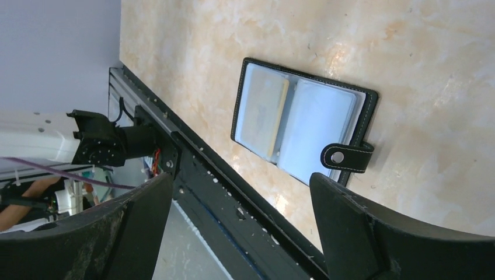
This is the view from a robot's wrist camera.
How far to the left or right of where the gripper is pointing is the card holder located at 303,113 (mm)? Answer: right 57
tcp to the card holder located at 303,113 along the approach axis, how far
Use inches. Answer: 3.7
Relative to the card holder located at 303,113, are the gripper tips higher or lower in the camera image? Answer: lower
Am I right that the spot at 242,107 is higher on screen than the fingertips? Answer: yes
